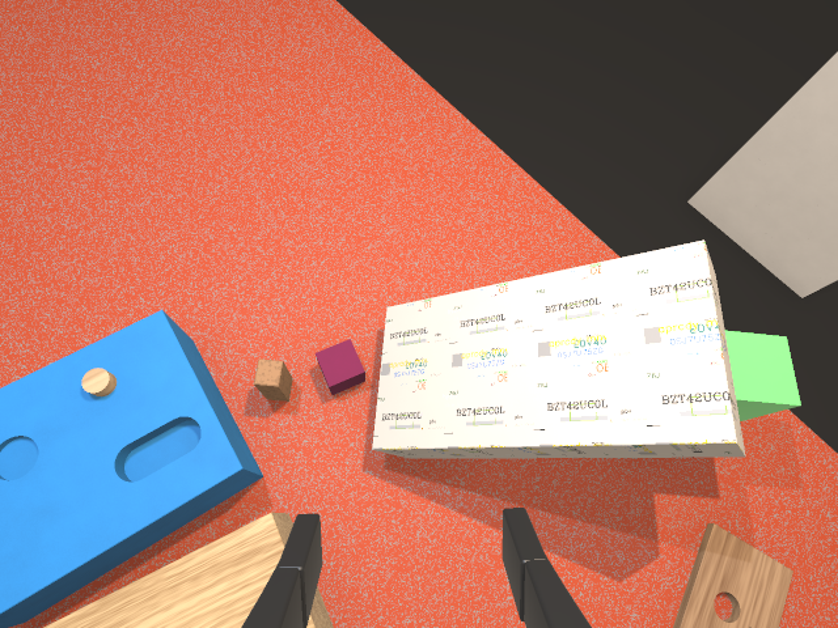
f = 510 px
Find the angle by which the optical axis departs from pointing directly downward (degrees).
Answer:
22°
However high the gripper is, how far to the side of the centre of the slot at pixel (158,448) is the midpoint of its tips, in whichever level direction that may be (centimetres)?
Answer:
16 cm
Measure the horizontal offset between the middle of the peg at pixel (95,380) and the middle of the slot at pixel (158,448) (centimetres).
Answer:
6 cm
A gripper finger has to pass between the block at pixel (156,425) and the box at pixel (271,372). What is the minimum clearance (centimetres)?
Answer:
3 cm
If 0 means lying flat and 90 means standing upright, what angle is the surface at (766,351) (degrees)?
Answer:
0°
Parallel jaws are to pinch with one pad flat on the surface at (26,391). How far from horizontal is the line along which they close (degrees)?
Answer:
90°
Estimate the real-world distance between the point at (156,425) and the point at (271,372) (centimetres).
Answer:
8 cm
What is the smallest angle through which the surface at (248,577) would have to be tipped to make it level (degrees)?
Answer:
0°
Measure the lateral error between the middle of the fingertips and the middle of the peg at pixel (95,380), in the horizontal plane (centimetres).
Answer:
21 cm
